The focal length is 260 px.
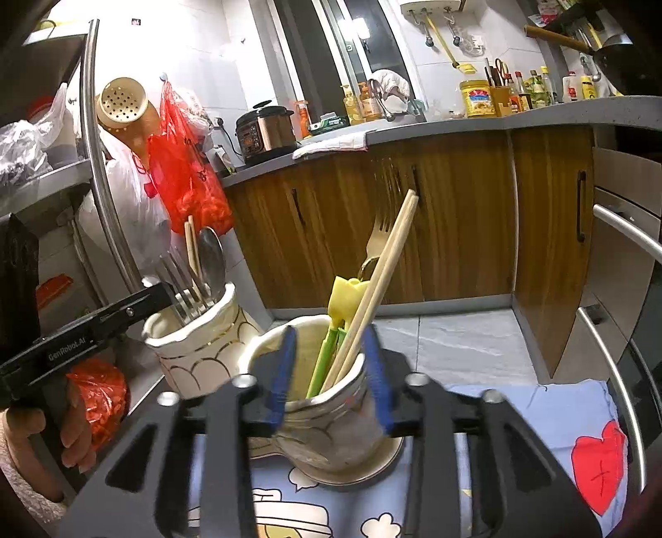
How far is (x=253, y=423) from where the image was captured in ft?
0.21

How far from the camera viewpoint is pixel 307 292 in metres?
1.19

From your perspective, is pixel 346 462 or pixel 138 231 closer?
pixel 346 462

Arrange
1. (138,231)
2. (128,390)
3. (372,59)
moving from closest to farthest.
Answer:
(128,390) < (138,231) < (372,59)

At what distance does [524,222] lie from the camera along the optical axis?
67.0 centimetres

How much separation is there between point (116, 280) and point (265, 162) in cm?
69.3

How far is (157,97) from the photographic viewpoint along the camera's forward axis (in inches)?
26.58

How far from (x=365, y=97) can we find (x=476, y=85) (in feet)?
2.12

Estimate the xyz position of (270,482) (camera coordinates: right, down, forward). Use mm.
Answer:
(-50, 185, 162)

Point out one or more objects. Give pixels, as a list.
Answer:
- gold fork (376,236)
- blue printed cloth (550,409)

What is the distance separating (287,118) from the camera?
1.04 meters

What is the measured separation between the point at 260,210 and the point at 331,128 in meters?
0.71

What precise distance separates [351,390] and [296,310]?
1.17m

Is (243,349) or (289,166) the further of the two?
(289,166)

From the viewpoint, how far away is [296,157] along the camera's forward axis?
2.823ft

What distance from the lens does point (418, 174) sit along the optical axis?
797 millimetres

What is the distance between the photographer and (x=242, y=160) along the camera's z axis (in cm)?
117.5

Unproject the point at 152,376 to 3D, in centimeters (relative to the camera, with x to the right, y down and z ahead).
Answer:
(-35.6, 21.4, 39.6)
